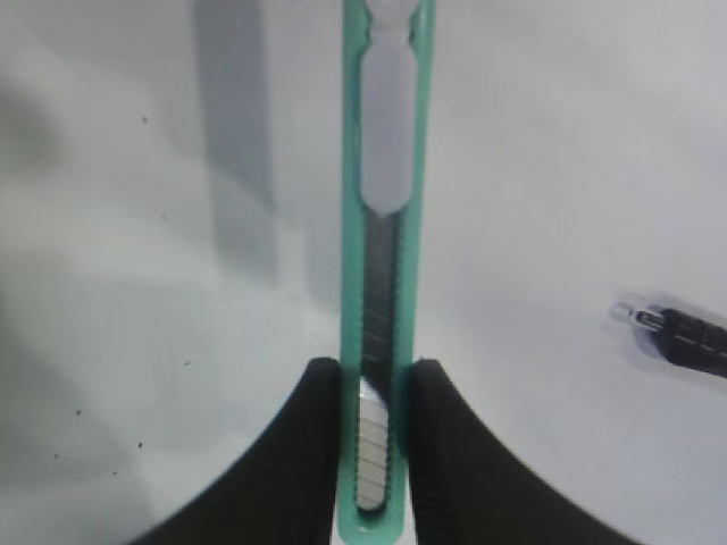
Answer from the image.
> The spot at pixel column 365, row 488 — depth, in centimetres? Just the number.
11.8
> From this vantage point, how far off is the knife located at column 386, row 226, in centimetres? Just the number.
10.0
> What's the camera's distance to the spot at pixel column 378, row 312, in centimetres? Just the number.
10.6
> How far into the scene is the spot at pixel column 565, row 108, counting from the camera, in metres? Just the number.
0.158
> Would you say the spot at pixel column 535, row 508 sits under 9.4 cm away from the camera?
Yes.
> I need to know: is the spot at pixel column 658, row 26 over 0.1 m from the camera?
Yes.
